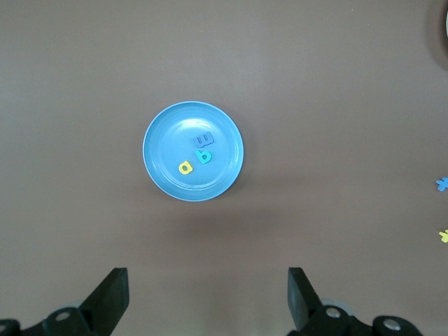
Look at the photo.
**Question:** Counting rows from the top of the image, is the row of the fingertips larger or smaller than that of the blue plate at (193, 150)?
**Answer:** Larger.

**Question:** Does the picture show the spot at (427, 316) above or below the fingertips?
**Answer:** Below.

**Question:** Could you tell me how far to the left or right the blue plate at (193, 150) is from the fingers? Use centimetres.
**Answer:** 5.6cm to the left.

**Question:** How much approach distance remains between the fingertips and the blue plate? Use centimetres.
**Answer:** 39.1cm.

